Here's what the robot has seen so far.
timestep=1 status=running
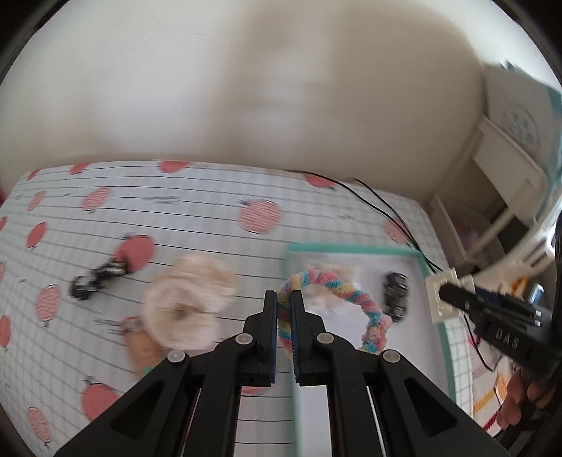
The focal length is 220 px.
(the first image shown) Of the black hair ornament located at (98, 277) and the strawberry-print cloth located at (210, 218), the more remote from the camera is the strawberry-print cloth.
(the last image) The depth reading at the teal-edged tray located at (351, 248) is three hundred four millimetres.
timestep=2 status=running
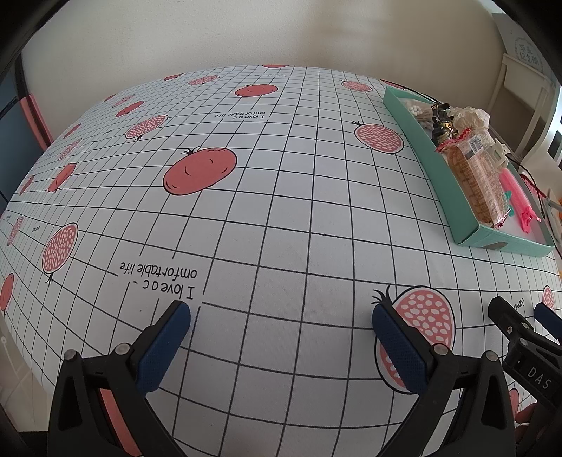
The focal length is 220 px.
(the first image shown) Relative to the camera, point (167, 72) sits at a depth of two hundred eighty-two millimetres.
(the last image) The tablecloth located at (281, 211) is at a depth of one hundred fifty-one millimetres.
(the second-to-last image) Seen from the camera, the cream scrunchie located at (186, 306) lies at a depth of two hundred one millimetres.
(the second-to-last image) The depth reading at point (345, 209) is three hundred seventy-seven millimetres.
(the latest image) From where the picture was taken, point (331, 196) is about one hundred fifty-nine millimetres away.
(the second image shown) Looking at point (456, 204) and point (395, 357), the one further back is point (456, 204).
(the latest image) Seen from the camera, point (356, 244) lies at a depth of one hundred thirty-six millimetres.
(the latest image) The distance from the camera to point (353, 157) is one hundred eighty-seven millimetres.
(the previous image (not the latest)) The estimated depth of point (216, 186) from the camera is three hundred fifty-four millimetres.
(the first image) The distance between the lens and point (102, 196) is two hundred ninety-eight millimetres.
